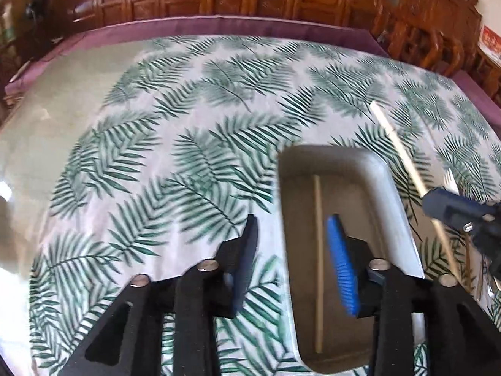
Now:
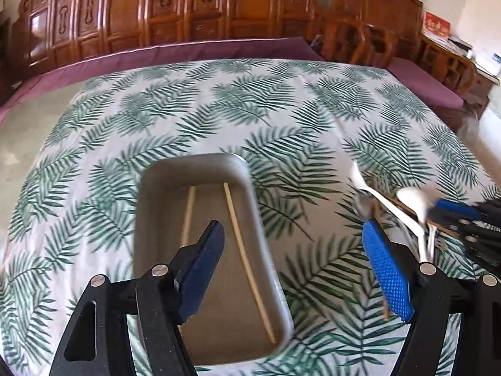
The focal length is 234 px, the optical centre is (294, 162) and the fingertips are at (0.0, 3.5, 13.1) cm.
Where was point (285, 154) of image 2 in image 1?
[393, 154]
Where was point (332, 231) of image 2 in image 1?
[434, 234]
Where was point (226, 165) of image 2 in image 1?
[360, 160]
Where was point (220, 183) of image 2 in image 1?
[338, 176]
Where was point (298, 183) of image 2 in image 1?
[407, 185]
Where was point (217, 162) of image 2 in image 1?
[351, 156]
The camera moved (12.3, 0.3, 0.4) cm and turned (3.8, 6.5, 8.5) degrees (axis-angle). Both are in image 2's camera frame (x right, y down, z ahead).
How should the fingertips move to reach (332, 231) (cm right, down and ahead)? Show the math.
Match in image 1: (434, 234)
Lens distortion: too large to triangulate
Depth ~ 26.7 cm
Right of the camera ~ 4.5 cm
Down from the camera ~ 8.2 cm
Offset = (right, down, depth) - fingertips = (4.5, 8.2, 26.7) - (0.0, 3.5, 13.1) = (4.5, 4.7, 13.6) cm
Would the fingertips close on that exact spot? no
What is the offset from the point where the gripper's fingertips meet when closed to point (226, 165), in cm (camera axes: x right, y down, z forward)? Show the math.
Match in image 1: (360, 160)
Lens distortion: small
Corrected for the turn = (360, 160) rotated by (-3.8, -6.5, -8.5) degrees = (332, 168)
Shift in x = 332 - 226 = 106 px
Pixels from centre = 332 - 294 = 38 px
Depth = (focal length * move right - pixels from centre * move ahead) / shift = (234 * 12.3 - 38 * 0.4) / 106 = (2878.2 - 15.2) / 106 = 2863 / 106 = 27.0 cm
Right of the camera ~ -8.1 cm
Down from the camera ~ 0.3 cm
Offset = (right, down, depth) - fingertips = (-8.1, 0.3, 27.0) - (0.0, 3.5, 13.1) = (-8.1, -3.2, 13.9) cm
Would the fingertips close on that exact spot? no
